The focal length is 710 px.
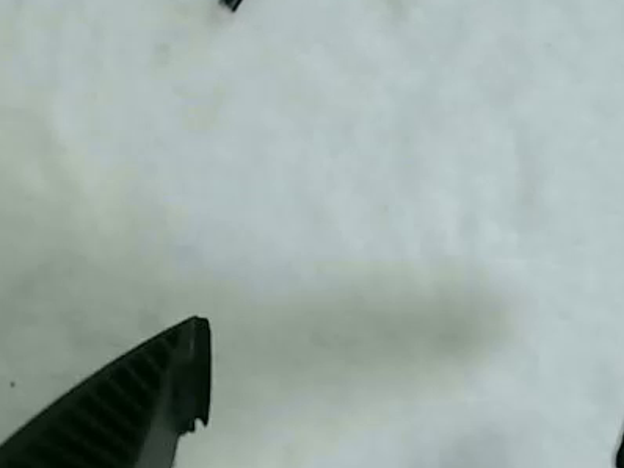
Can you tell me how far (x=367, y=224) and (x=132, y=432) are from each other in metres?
0.072

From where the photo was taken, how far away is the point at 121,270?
14.5 centimetres

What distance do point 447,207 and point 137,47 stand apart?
0.072 meters

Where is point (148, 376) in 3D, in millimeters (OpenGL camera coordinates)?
(-25, -22, -108)

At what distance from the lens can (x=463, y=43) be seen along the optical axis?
153 millimetres

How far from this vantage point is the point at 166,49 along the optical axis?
146 mm

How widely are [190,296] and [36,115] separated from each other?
49 millimetres

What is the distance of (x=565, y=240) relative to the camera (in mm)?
155

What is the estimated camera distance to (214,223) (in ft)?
0.481

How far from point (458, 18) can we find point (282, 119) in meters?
0.042

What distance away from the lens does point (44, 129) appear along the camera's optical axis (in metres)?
0.143

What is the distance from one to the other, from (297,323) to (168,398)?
0.046m

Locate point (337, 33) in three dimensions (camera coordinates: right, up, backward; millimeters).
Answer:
(5, 41, -150)

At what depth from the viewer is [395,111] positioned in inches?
5.94

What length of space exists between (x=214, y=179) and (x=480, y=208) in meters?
0.056

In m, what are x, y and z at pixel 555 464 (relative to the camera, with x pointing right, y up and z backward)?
(0.050, -0.048, -0.154)

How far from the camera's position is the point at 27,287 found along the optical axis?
0.468 ft

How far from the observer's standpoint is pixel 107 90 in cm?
14.4
